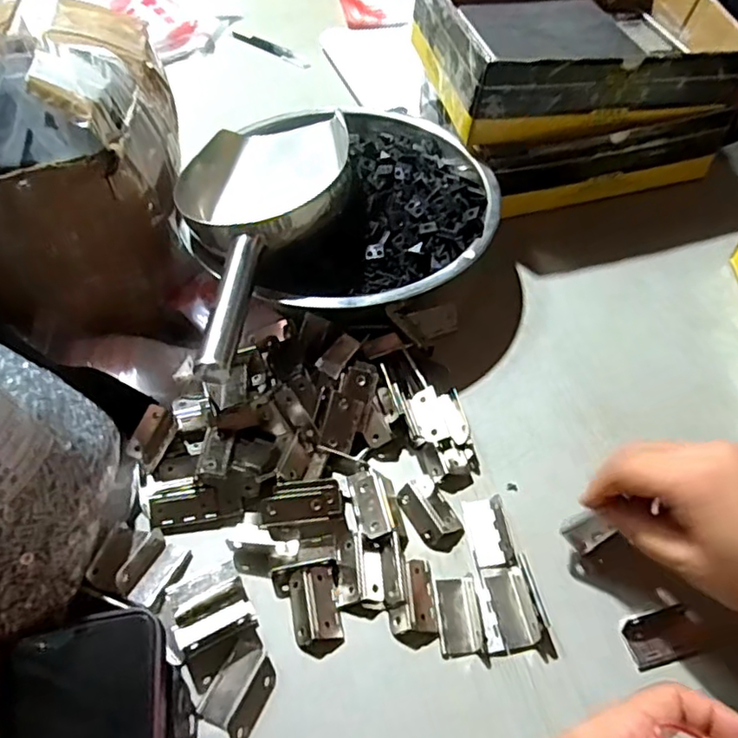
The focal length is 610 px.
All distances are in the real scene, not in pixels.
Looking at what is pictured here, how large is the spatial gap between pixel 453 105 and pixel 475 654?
426mm

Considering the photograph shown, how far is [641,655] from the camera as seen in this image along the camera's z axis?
34.1 centimetres

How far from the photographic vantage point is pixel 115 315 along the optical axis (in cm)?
45.4

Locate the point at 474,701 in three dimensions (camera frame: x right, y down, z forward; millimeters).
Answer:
(57, 179, 330)

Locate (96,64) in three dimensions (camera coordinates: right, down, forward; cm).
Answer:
(-17.5, -19.5, 39.3)

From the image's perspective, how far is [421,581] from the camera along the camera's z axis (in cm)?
36.4

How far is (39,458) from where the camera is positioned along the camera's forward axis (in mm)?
310

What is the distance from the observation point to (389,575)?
36.7cm

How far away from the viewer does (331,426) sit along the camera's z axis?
0.409 meters

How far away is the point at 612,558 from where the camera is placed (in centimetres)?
37.6

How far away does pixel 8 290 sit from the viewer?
0.406 m

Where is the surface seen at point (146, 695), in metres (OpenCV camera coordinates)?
(-0.109, 0.160, 0.301)

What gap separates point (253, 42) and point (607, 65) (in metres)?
0.476

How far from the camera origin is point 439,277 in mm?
432

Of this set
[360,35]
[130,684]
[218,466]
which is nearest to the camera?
[130,684]

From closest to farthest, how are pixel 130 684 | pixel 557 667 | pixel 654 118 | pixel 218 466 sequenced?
pixel 130 684 → pixel 557 667 → pixel 218 466 → pixel 654 118

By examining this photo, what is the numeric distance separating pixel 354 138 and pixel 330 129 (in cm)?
6.6

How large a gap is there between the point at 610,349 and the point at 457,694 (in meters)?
0.269

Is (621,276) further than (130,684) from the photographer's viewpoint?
Yes

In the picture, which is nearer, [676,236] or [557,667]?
[557,667]

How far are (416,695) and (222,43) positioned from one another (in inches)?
29.98

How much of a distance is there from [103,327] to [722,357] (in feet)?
1.539

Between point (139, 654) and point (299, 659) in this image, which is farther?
point (299, 659)
